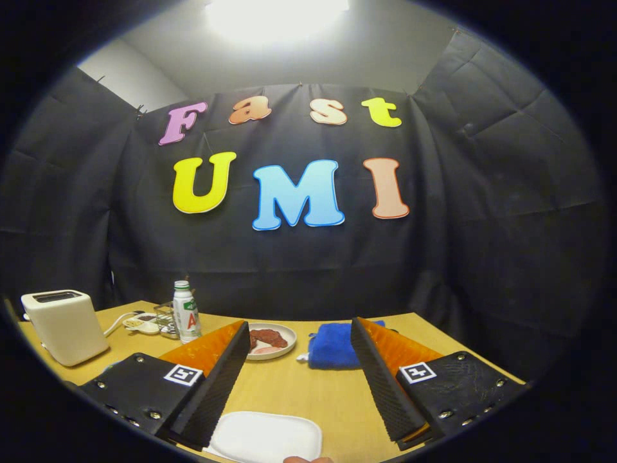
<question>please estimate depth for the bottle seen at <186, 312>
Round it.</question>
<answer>0.42 meters</answer>
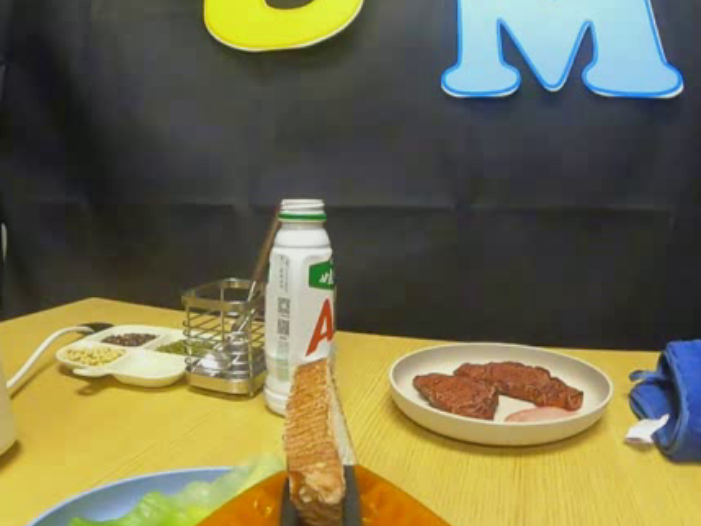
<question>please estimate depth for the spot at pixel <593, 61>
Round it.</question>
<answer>0.66 meters</answer>
